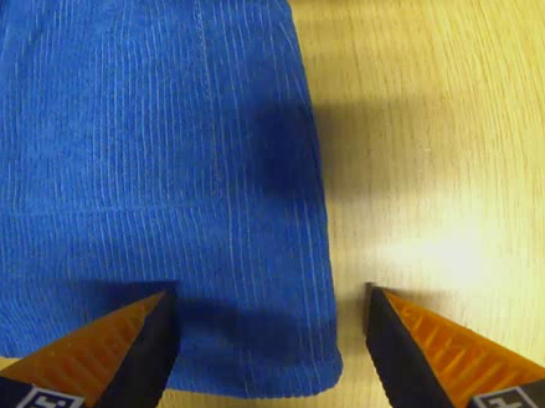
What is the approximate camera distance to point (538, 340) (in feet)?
0.447

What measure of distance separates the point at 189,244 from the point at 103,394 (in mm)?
74

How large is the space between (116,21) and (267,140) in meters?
0.095

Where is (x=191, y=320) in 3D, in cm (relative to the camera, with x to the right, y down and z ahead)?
(-3.1, 5.3, 14.8)

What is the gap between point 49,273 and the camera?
155mm

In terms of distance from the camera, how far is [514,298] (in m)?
0.138

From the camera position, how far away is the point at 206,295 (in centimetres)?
14.6

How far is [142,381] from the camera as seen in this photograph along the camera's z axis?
10.5cm

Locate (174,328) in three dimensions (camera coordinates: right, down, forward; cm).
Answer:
(-3.6, 5.4, 14.0)

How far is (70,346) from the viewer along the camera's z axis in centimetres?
10.4

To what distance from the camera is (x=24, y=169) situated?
15.8 cm

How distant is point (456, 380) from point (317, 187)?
91 millimetres

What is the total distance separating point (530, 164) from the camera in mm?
138

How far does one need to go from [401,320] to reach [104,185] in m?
0.126

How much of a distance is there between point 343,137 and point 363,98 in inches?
0.77

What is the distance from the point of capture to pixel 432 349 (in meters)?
0.107

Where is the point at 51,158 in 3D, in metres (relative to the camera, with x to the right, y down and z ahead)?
(-0.098, -0.021, 0.156)
